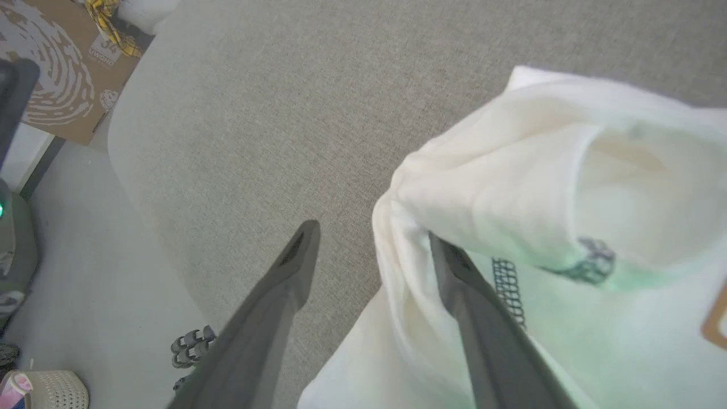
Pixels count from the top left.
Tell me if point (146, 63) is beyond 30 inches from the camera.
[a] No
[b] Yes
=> [a] No
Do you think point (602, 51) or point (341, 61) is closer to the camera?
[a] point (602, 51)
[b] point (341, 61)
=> [a] point (602, 51)
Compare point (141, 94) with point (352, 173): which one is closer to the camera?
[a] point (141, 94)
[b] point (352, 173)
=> [b] point (352, 173)
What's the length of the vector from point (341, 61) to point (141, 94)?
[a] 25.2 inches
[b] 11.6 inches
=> [b] 11.6 inches
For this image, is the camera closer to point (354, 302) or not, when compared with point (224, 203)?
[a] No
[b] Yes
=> [b] Yes
